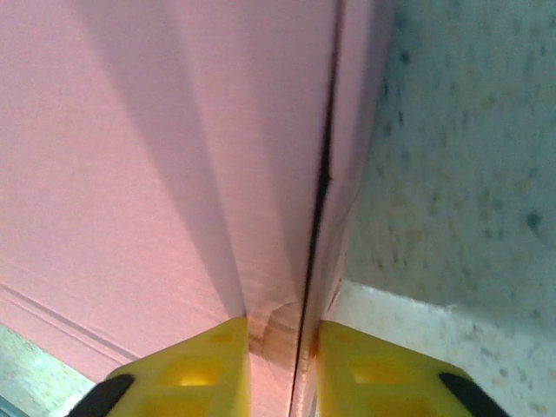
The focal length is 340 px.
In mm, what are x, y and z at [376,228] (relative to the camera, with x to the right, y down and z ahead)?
(28, 5, 97)

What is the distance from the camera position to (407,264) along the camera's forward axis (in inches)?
3.81

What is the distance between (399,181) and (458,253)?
2.5 cm

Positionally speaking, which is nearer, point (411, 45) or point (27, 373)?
point (411, 45)

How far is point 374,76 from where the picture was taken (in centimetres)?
8.0

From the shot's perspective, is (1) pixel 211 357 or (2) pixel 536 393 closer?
(1) pixel 211 357

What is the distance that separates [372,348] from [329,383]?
12 mm

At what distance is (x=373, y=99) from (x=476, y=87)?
0.073 feet

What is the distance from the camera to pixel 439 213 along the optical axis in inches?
3.46

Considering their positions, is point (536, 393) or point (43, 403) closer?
point (536, 393)

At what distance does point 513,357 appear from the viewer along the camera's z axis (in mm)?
93

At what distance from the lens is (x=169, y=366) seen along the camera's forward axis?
6.9cm

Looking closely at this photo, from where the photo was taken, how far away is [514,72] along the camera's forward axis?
0.07 metres

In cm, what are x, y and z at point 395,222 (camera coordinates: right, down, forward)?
(3.2, 0.3, 9.4)

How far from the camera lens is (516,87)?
7.2 centimetres

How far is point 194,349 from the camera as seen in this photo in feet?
0.24

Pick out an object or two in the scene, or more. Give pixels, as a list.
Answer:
- paper box [156, 148]
